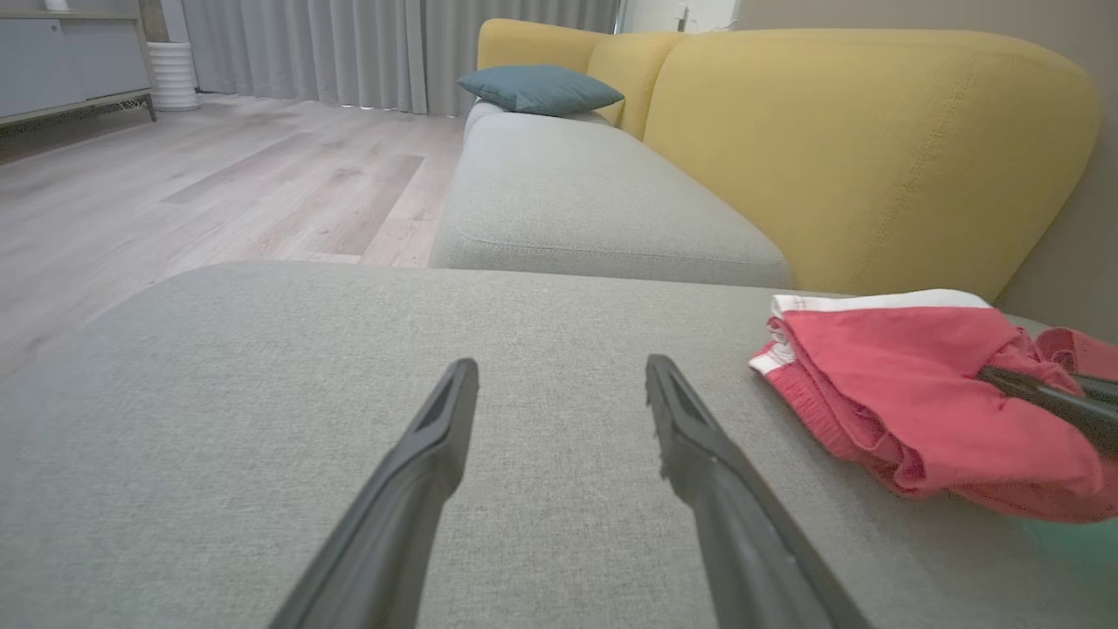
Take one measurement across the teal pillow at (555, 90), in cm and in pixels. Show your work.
True size ≈ 57.7 cm
Endpoints: (466, 90), (616, 90)
Size in the image = 616 − 466 = 150 px
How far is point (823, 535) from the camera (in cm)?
20.6
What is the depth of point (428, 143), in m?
2.46
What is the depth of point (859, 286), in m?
0.63
